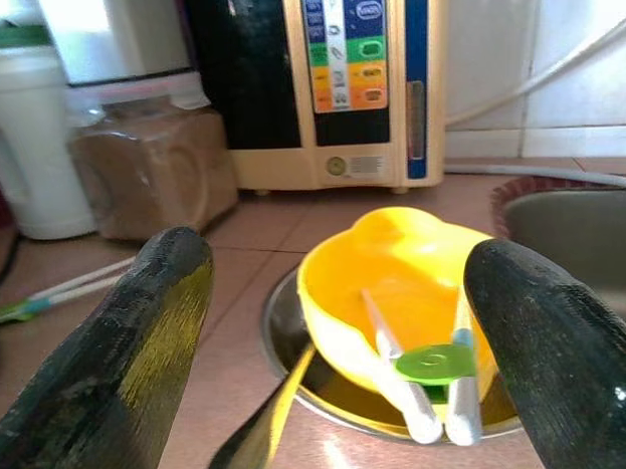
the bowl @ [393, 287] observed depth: 0.245 metres
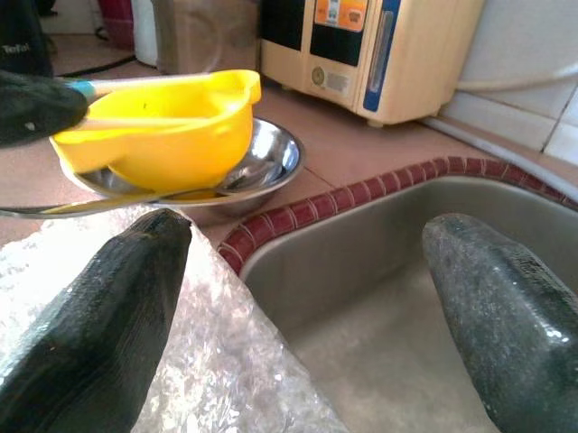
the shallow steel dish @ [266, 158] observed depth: 0.284 metres
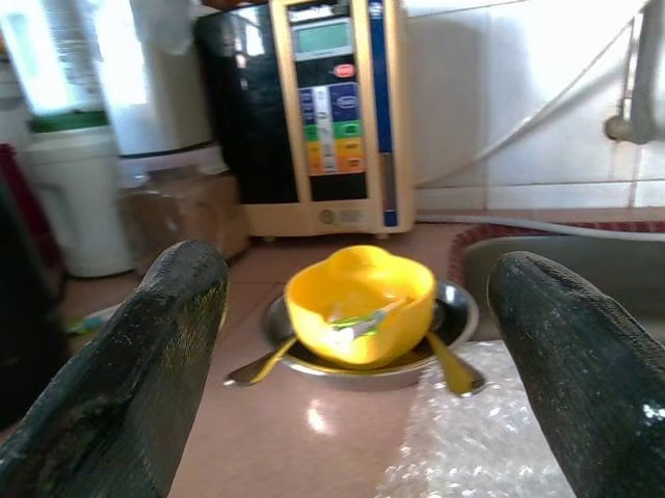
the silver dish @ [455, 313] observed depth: 0.321 metres
